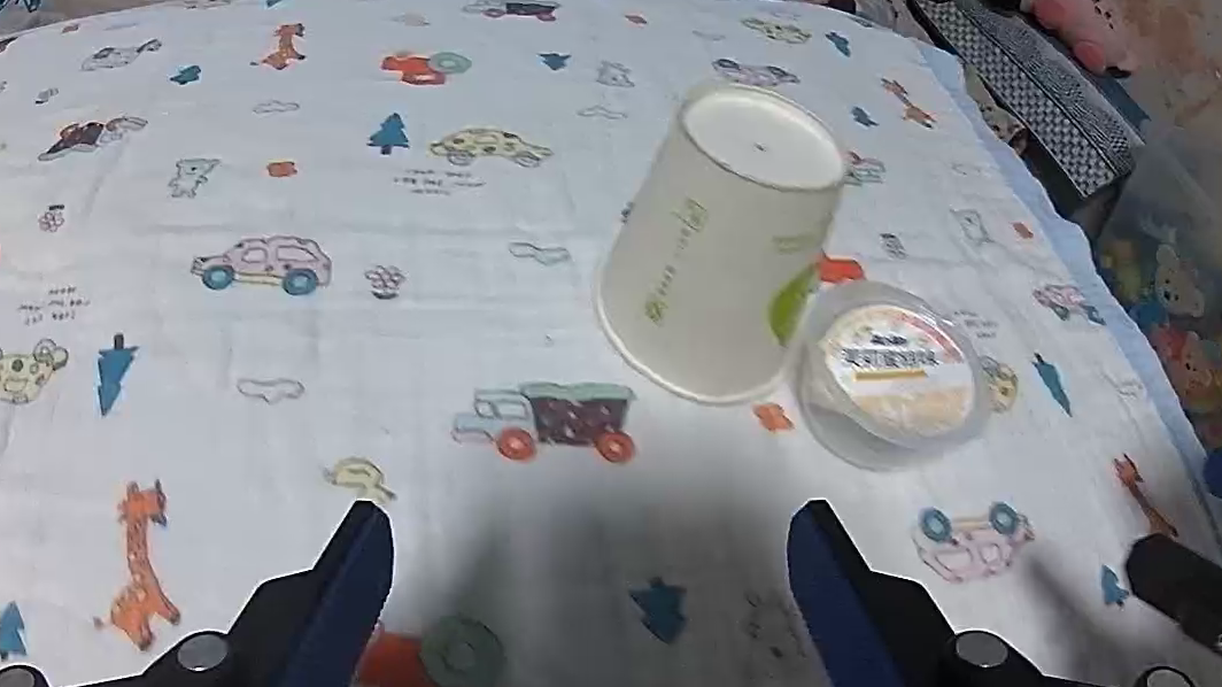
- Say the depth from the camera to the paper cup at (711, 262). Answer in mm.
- 196mm
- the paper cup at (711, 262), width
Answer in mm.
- 59mm
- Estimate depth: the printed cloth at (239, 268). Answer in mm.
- 238mm
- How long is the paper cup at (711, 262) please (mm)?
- 100mm
